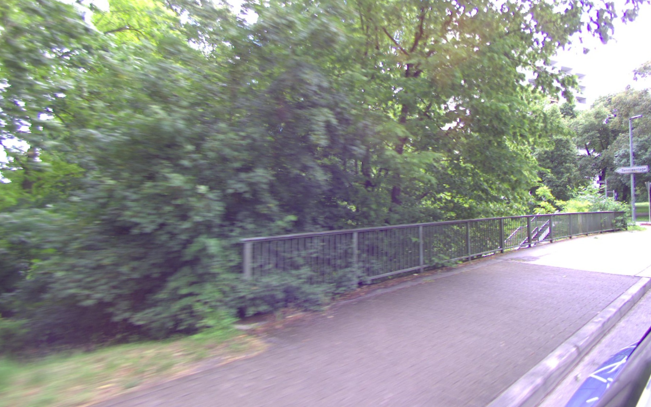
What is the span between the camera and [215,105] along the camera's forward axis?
17.6 feet

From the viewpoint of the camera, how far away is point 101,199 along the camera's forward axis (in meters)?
4.94

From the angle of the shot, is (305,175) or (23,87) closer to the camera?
(305,175)

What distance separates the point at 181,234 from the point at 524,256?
840 centimetres

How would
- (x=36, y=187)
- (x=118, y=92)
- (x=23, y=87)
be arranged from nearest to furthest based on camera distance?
(x=118, y=92) → (x=23, y=87) → (x=36, y=187)

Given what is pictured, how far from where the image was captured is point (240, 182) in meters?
4.72

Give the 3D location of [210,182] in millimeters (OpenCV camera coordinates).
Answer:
(-1744, -303, 5386)

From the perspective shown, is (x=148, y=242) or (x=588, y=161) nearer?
(x=148, y=242)

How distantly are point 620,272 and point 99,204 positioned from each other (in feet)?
30.9

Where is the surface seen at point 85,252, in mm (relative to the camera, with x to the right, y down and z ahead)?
(-3575, 694, 5242)

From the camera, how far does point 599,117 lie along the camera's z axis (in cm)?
4423

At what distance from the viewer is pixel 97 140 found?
15.2 ft

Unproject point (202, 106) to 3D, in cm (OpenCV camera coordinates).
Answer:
(-203, -154, 584)

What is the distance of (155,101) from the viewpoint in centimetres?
488

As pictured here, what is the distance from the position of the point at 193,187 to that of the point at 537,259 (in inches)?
313

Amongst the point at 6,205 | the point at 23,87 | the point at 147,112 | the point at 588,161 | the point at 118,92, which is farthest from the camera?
the point at 588,161

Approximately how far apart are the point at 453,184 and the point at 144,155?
282 inches

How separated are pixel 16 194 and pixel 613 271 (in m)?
15.7

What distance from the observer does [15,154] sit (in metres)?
13.7

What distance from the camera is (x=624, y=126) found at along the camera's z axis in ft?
150

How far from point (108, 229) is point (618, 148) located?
5020 cm

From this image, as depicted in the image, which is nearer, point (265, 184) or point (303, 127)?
point (303, 127)

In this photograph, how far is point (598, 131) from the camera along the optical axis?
142 feet
